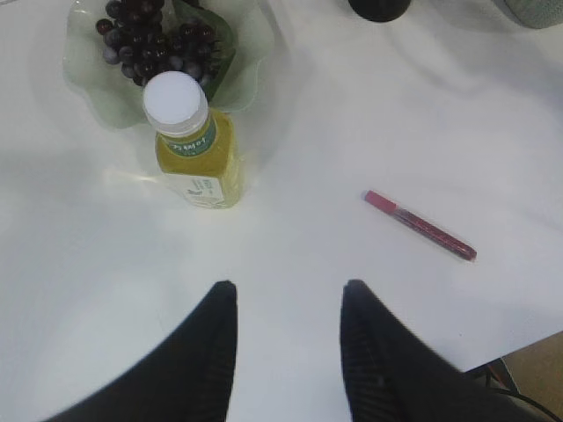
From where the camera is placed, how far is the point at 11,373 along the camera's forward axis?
16.99 inches

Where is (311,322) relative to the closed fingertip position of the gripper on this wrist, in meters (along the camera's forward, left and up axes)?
(0.327, -0.028, -0.099)

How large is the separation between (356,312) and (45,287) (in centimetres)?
44.5

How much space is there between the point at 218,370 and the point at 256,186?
392mm

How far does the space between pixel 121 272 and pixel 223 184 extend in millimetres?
168

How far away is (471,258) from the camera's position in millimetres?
460

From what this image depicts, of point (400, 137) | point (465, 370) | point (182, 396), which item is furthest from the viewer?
point (400, 137)

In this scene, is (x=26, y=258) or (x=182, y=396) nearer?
(x=182, y=396)

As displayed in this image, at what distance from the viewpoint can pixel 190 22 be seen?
471mm

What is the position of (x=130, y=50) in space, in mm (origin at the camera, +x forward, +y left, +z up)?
(460, 160, 154)

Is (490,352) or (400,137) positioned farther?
(400,137)

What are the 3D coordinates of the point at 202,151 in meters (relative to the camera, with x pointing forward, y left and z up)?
(0.331, 0.061, 0.034)

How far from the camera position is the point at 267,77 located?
0.514 meters

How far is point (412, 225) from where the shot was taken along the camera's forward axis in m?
0.468

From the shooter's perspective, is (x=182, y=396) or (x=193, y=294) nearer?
(x=182, y=396)

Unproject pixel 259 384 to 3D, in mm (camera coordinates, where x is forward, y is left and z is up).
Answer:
(433, 23, -188)

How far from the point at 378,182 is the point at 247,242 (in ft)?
0.527

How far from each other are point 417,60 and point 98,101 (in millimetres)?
366

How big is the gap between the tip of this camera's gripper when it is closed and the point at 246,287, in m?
0.343

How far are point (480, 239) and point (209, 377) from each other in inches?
17.72

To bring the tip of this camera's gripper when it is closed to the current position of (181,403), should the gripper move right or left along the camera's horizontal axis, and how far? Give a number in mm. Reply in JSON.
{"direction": "left", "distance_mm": 17}

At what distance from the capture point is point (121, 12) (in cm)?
47.1

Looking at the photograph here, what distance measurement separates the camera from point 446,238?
0.462 meters

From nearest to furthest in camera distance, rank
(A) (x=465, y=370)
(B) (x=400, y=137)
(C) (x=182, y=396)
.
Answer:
(C) (x=182, y=396)
(A) (x=465, y=370)
(B) (x=400, y=137)

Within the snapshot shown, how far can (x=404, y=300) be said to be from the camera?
0.455 metres

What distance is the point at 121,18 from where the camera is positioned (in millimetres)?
474

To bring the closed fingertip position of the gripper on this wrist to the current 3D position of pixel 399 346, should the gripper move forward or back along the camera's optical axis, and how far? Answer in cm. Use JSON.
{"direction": "back", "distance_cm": 3.7}
